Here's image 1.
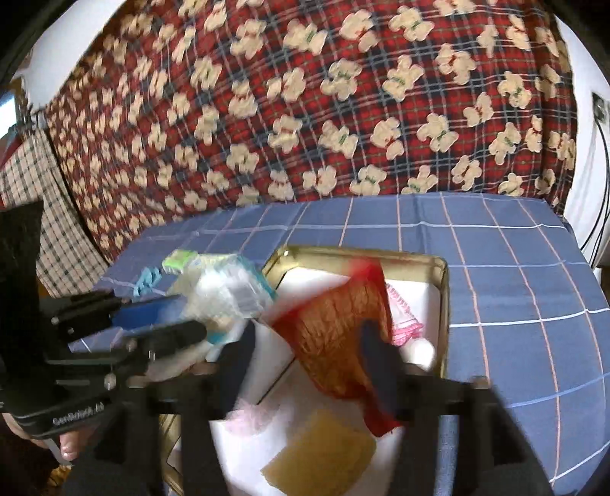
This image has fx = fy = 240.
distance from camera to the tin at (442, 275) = 207 mm.
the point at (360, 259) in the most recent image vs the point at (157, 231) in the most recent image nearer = The point at (360, 259) in the most recent image.
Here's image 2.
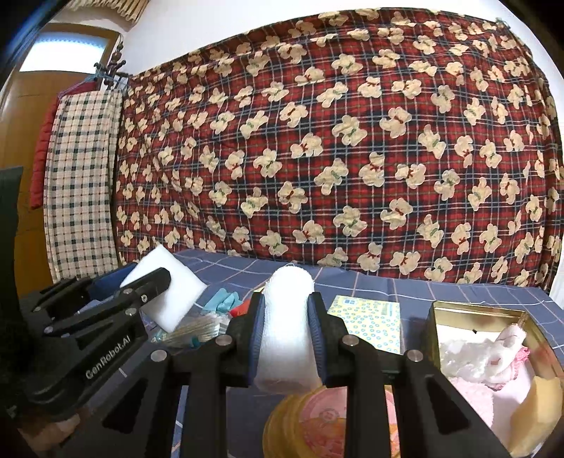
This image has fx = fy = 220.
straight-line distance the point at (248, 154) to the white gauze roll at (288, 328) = 497 mm.
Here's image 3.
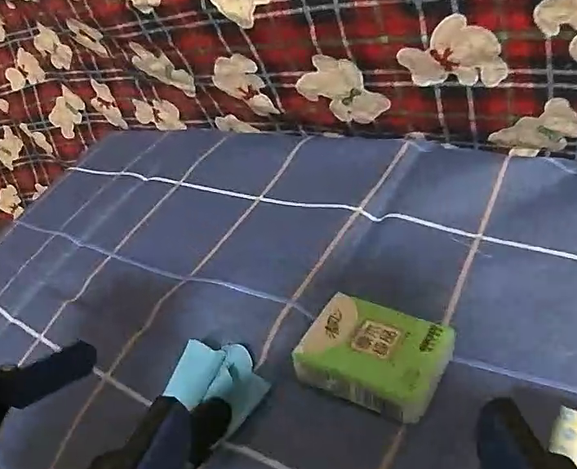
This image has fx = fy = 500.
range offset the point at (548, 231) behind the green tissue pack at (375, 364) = 66 mm.
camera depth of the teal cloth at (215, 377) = 255 mm.
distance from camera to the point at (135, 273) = 365 mm.
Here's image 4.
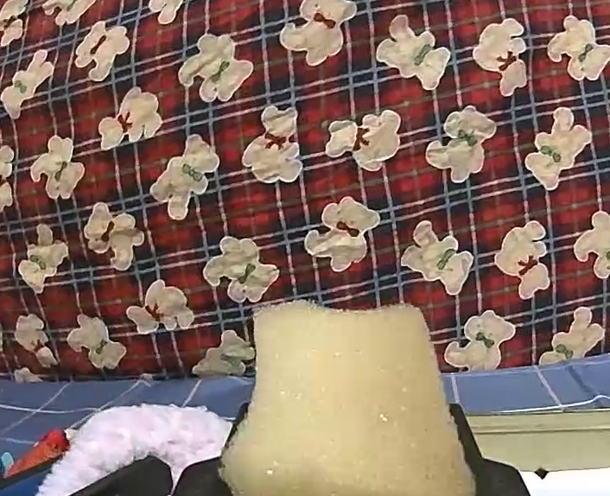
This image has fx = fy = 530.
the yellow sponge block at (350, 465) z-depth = 80 mm.
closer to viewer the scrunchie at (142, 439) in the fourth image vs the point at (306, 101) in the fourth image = The scrunchie at (142, 439) in the fourth image.
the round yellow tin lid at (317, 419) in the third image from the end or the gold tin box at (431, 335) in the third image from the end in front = The round yellow tin lid.
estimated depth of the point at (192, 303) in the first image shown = 136 mm.
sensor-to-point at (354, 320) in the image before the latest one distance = 248 mm.
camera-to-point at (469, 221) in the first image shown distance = 313 mm.
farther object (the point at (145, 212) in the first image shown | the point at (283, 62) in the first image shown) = The point at (145, 212) in the first image shown.
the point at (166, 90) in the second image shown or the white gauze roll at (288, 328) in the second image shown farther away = The point at (166, 90) in the second image shown.
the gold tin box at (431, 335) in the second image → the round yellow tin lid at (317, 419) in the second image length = 175 mm.
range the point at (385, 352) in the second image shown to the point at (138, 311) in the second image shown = 116 mm.
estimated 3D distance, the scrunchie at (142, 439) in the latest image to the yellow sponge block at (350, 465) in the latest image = 97 mm.
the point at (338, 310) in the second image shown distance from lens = 244 mm.
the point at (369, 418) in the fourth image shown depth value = 89 mm.
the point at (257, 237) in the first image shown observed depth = 425 mm.
